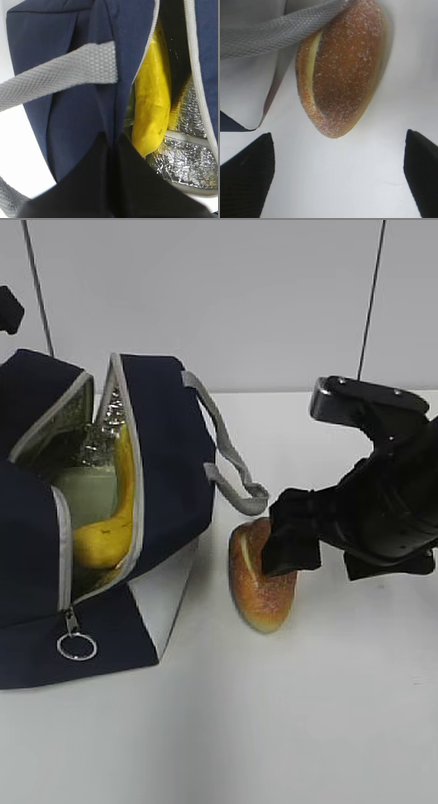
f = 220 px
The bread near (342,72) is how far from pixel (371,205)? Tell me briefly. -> Around 13.4cm.
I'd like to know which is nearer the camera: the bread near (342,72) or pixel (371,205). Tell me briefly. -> The nearer one is the bread near (342,72).
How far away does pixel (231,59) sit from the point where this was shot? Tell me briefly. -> The camera is 11.3cm from pixel (231,59).
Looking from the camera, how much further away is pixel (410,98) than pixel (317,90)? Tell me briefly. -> Roughly 3.0cm.
